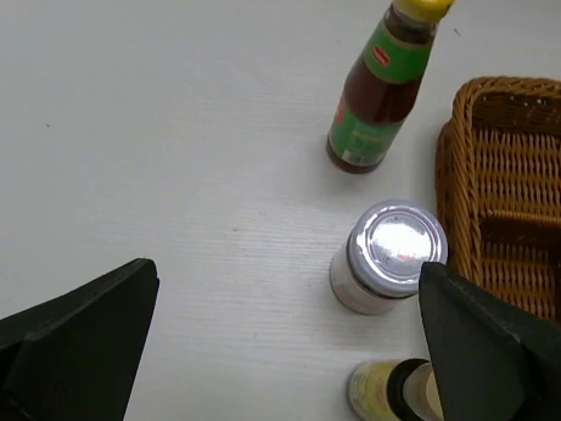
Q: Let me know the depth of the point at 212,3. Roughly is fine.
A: 47 cm
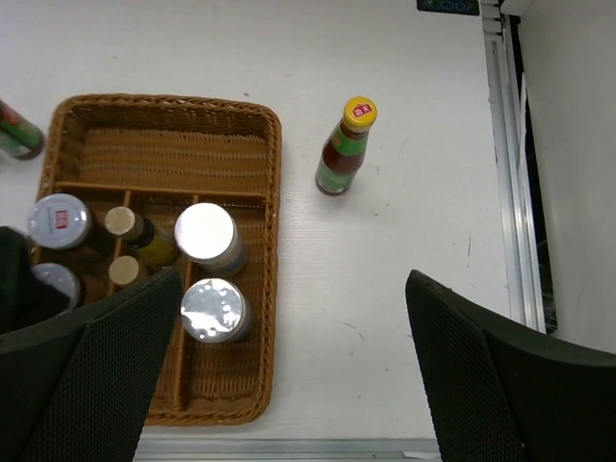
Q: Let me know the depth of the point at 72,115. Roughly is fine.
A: 49 cm
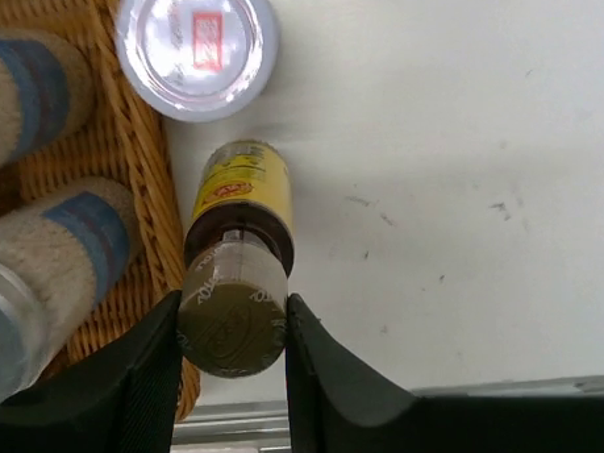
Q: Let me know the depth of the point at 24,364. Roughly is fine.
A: 16 cm
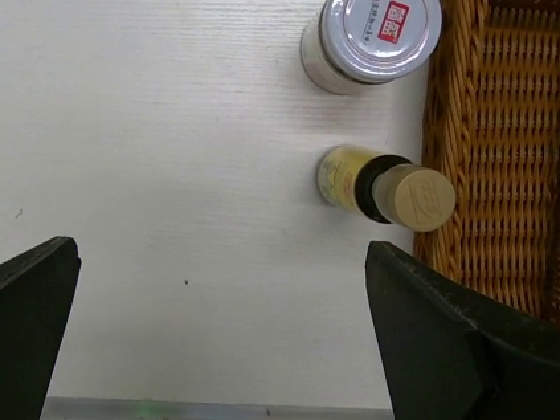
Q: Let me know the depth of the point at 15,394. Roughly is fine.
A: 11 cm
